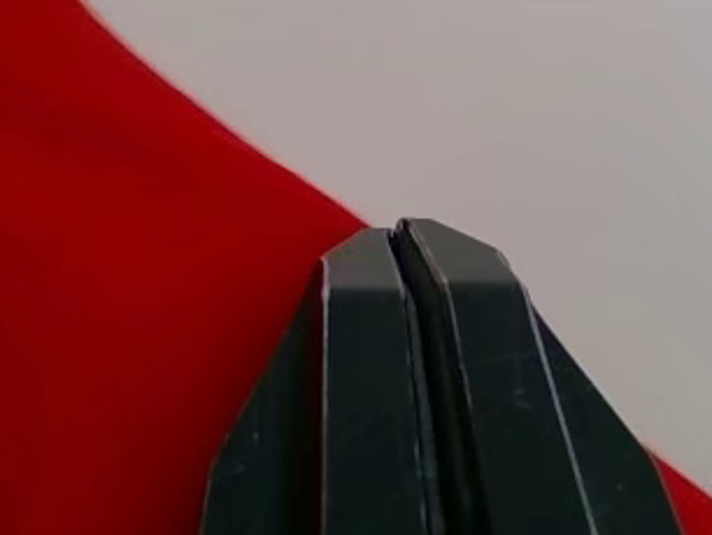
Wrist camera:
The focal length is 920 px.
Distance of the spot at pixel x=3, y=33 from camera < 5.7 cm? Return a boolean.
false
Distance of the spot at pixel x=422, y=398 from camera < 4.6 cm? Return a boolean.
false
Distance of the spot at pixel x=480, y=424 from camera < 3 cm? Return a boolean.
false
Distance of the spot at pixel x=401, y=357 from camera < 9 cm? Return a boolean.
true
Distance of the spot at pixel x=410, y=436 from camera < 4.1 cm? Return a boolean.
false
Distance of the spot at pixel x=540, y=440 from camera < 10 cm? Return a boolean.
true
